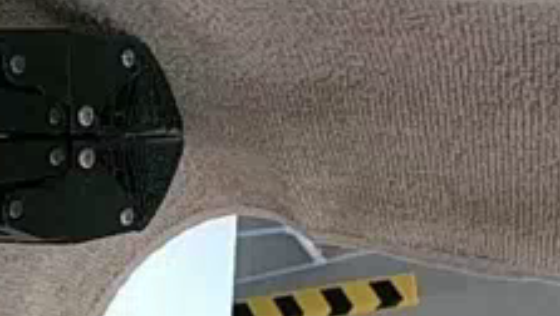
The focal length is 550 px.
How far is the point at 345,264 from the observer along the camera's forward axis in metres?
2.07

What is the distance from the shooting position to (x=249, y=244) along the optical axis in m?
2.24

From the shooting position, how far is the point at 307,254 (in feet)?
6.97

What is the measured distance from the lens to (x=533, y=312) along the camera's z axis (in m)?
2.14

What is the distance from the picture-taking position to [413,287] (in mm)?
1970

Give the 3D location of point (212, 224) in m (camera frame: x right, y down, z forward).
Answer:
(-0.054, 0.054, 0.466)

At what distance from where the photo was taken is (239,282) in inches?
86.57

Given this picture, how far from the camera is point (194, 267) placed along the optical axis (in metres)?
0.43

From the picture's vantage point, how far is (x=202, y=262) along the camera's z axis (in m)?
0.44

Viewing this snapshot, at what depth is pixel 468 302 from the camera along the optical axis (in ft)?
6.63
